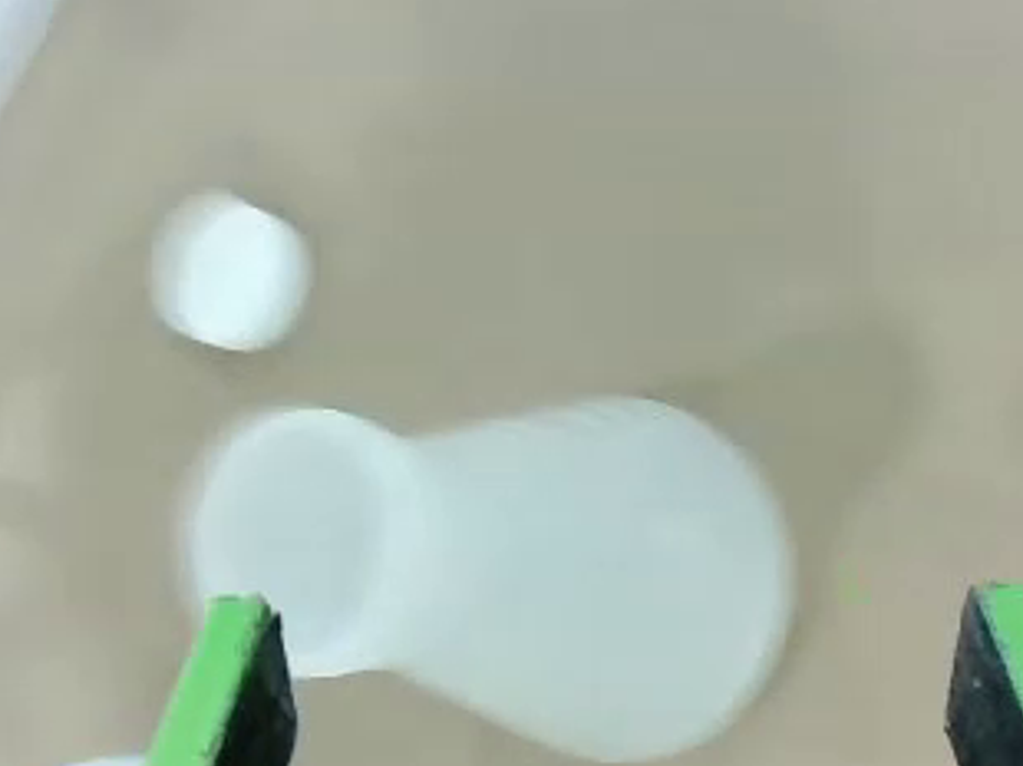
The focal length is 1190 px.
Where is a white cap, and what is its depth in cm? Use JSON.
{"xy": [232, 262], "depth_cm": 43.0}
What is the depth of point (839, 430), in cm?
33.6
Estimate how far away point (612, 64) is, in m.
0.393
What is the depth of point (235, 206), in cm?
43.6
